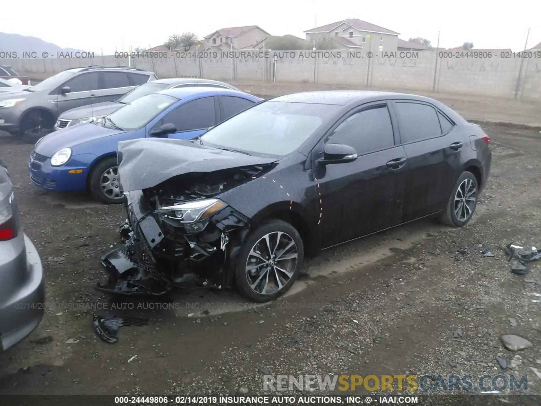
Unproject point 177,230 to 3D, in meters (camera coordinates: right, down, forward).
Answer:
(-0.71, 0.21, 3.36)

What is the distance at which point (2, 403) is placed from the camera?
2.67 meters

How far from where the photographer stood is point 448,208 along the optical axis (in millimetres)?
5430

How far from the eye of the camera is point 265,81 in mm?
31547

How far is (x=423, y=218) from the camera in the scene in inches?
205

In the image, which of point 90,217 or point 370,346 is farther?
point 90,217

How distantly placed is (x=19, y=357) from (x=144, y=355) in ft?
2.91

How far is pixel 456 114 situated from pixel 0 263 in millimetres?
5201

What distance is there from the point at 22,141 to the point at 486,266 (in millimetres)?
10955

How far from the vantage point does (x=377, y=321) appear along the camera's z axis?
142 inches

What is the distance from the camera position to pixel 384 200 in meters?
4.55

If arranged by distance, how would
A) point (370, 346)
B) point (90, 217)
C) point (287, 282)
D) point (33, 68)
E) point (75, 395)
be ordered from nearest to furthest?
point (75, 395) < point (370, 346) < point (287, 282) < point (90, 217) < point (33, 68)

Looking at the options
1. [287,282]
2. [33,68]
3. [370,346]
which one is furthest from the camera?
[33,68]

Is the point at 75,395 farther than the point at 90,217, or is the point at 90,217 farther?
the point at 90,217

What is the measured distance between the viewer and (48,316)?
3.60 m

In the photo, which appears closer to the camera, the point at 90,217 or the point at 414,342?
the point at 414,342

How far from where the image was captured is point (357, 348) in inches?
129

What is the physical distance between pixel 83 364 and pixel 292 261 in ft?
6.05

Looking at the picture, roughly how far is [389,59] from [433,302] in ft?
77.2

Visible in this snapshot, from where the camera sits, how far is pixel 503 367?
10.2 feet

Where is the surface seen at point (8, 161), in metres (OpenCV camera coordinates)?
(-5.34, -0.84, 8.93)

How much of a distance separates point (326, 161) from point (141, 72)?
9.18 metres

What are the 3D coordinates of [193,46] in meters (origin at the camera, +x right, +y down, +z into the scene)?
(-10.75, -22.00, 61.66)
